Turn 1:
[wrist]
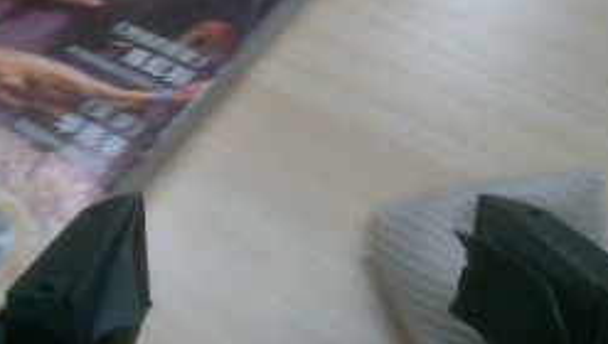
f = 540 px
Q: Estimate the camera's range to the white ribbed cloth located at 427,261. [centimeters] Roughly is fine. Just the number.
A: 12
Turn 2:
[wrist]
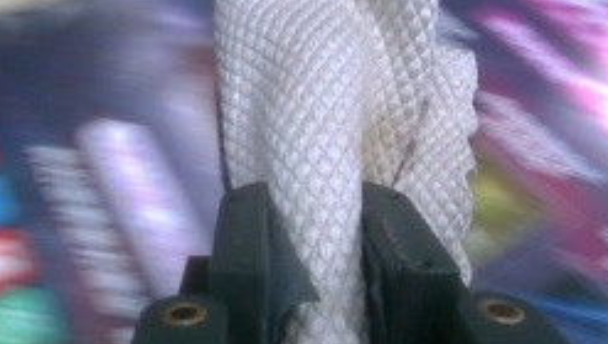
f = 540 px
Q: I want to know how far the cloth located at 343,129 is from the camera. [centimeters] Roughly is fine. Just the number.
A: 9
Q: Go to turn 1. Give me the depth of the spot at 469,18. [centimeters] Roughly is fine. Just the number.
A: 21
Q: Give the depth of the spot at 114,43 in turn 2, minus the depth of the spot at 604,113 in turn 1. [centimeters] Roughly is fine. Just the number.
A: -5
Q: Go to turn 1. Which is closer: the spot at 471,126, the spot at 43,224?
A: spot at 43,224
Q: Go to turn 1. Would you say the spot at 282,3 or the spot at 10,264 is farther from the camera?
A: spot at 282,3
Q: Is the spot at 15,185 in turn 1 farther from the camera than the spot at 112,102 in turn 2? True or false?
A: true
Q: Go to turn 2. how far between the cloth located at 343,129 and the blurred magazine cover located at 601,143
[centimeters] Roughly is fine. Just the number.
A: 9
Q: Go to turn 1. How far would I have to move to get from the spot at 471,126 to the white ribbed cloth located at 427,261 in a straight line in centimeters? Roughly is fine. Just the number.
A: 7
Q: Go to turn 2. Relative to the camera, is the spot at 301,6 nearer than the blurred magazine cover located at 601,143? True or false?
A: true
